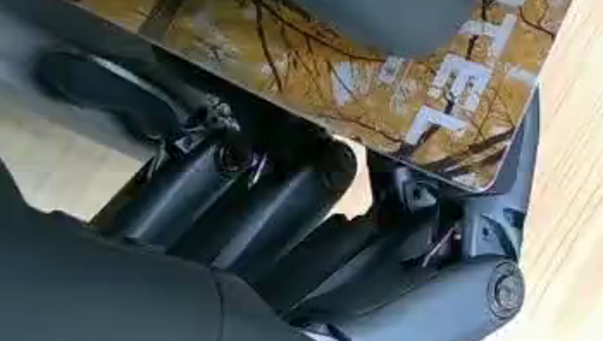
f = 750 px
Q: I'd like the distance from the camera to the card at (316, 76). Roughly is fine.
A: around 5 inches
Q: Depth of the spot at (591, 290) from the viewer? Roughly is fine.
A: around 13 inches
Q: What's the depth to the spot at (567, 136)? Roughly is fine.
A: around 11 inches
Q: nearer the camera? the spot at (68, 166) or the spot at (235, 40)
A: the spot at (235, 40)
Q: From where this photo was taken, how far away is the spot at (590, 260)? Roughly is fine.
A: around 13 inches
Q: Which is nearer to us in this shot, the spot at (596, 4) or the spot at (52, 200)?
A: the spot at (52, 200)
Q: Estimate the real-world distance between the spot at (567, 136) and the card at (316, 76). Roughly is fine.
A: around 8 inches
